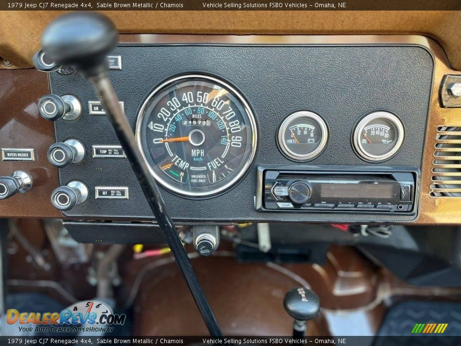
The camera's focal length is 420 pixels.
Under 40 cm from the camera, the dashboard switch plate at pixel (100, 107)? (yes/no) No.
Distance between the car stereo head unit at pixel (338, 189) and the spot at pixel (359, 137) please 67 mm.
